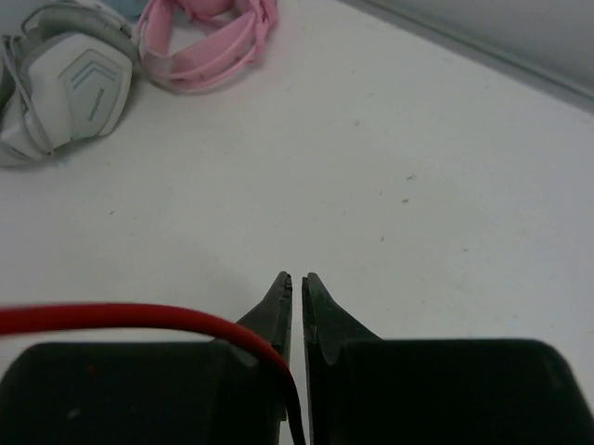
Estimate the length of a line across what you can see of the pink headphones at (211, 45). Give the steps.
Physical span ≈ 14.3 cm
Endpoints: (141, 45), (264, 45)
Apparent span = 264 − 141 = 123 px
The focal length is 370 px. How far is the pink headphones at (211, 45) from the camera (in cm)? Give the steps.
Distance from the camera = focal length × physical span / apparent span = 370 × 14.3 / 123 = 43.0 cm
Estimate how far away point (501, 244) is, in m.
0.321
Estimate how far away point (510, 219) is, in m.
0.330
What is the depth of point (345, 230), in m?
0.341
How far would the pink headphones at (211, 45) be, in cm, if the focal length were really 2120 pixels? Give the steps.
Distance from the camera = focal length × physical span / apparent span = 2120 × 14.3 / 123 = 246.5 cm
